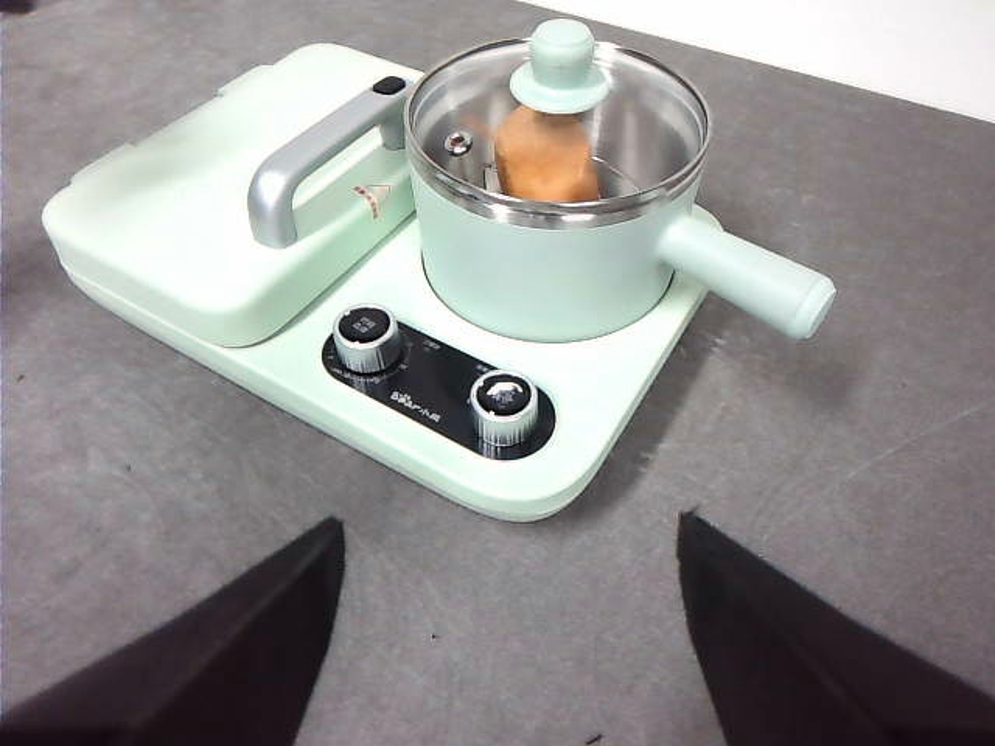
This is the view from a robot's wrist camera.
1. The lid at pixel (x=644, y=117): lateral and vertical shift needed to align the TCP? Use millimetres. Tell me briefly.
Just 73 millimetres to the right and 62 millimetres up.
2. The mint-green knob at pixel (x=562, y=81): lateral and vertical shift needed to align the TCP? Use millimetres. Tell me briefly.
Just 24 millimetres to the right and 79 millimetres up.
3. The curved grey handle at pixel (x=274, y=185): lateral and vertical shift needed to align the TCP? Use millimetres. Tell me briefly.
Just 122 millimetres to the left and 30 millimetres up.
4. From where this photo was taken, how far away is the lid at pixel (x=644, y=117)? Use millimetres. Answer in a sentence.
That's 383 millimetres.
